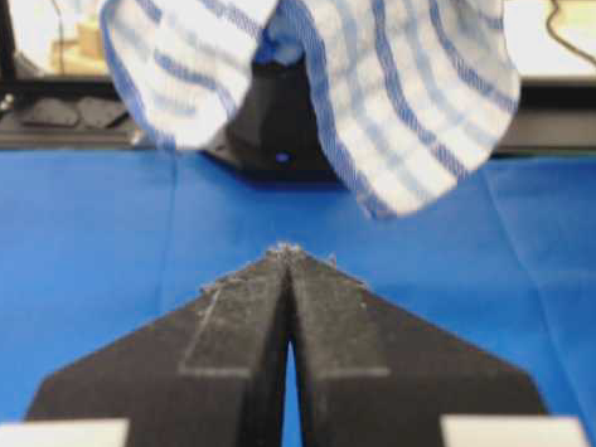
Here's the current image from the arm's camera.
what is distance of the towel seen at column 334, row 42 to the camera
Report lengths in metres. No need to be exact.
0.26
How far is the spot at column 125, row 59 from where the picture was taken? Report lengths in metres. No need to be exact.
0.30
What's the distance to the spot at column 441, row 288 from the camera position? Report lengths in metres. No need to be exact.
0.62
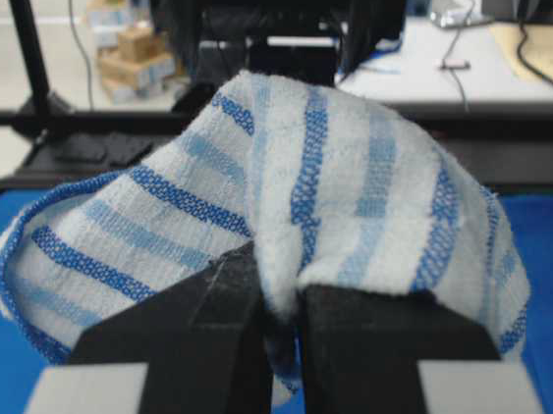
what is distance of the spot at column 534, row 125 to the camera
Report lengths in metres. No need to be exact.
0.80
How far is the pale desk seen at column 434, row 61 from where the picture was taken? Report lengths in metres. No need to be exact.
1.08
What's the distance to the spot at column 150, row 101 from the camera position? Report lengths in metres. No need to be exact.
2.93
